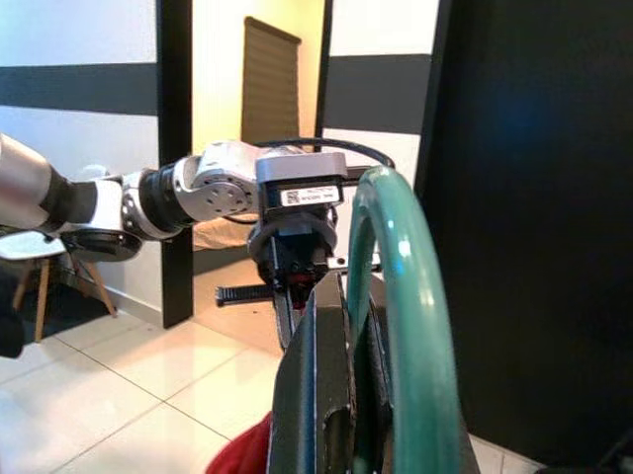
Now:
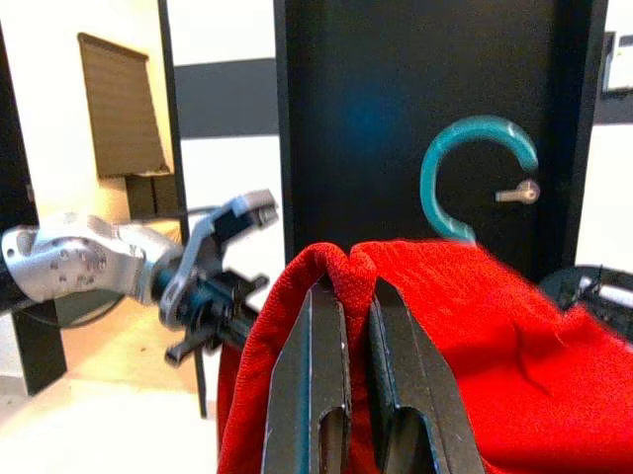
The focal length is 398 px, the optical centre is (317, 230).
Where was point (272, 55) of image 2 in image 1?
[428, 51]
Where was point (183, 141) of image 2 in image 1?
[327, 128]
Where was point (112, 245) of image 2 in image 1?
moved
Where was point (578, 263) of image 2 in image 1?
out of view
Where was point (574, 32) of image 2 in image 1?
out of view
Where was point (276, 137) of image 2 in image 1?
[417, 139]
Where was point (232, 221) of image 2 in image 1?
moved
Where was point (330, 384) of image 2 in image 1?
on the gripper
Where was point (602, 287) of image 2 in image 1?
out of view
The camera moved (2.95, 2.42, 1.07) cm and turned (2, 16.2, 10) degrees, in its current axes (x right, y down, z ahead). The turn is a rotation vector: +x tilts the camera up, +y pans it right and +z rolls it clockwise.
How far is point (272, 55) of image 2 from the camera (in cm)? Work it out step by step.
In image 1: (428, 51)
Lens distortion: small
Corrected for the turn = (428, 51) rotated by (-2, -16.2, -10) degrees = (283, 66)
Shift in x = 283 − 272 = 11 px
Pixels from centre = 283 − 317 = -34 px
Depth = (focal length × move right − pixels from centre × move ahead) / shift = (398 × 2.95 − (-34) × 1.07) / 11 = (1174.1 − (-36.38)) / 11 = 1210.48 / 11 = 110.0 cm
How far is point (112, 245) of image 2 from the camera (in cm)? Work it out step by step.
In image 1: it moved, so can't triangulate
Depth by eye ≈ 32.0 cm
